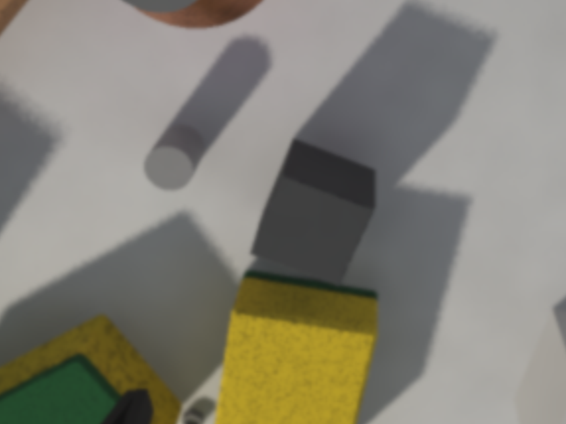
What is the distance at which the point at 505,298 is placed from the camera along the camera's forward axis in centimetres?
36.4

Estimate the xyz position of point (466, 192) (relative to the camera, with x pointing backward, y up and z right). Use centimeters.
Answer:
(-34.2, 0.8, 8.0)

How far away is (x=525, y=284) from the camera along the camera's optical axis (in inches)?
14.17

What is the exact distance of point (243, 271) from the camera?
1.222 feet

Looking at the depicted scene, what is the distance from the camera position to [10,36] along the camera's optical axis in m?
0.33

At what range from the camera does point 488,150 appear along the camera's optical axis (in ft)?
1.09

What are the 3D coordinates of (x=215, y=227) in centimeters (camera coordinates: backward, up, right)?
(-36.4, -0.7, -2.9)

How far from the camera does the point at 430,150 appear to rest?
13.20 inches

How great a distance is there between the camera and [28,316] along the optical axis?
0.40 metres

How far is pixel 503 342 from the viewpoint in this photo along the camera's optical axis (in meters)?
0.38

